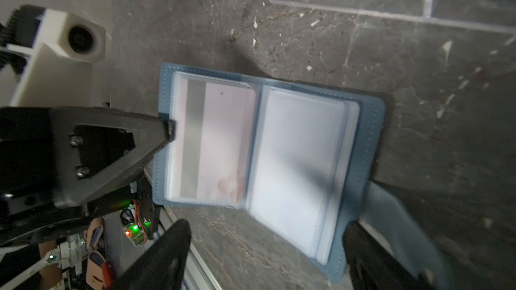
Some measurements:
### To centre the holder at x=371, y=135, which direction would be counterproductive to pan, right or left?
left

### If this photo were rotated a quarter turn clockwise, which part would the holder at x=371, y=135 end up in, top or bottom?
bottom

